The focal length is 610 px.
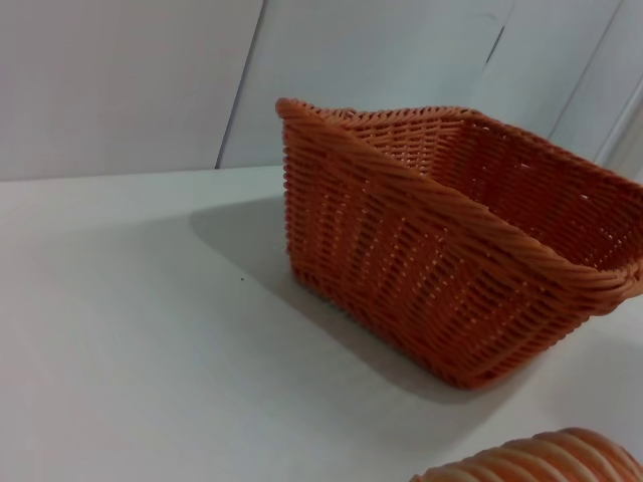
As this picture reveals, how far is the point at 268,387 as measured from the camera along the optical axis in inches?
10.58

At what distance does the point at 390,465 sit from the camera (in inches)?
9.91

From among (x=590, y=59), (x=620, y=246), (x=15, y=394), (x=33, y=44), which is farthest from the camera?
(x=590, y=59)

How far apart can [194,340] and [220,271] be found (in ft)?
0.225

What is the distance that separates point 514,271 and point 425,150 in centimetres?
25.0

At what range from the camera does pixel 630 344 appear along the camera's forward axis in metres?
0.450

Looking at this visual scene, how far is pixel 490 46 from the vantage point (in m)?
0.698

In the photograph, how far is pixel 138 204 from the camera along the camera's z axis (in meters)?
0.378

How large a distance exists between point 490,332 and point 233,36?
260mm

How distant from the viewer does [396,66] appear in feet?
1.895

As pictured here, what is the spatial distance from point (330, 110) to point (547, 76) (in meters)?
0.615

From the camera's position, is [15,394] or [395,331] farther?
[395,331]

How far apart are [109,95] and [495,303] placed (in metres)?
0.250

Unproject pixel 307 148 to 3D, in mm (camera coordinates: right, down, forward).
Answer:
(-4, -49, 313)

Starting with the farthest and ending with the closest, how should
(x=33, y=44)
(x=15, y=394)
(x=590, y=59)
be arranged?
(x=590, y=59), (x=33, y=44), (x=15, y=394)

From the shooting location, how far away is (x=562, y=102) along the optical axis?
100.0 cm

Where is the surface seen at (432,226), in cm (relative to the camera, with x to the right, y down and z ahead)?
(5.3, -0.8, 27.5)

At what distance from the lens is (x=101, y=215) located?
1.154 ft

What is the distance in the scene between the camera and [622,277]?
0.247m

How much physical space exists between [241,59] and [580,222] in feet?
0.933

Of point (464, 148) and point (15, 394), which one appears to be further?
point (464, 148)

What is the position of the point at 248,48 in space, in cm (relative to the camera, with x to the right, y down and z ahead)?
(-4.6, -13.6, 42.8)

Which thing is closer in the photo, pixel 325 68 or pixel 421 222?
pixel 421 222
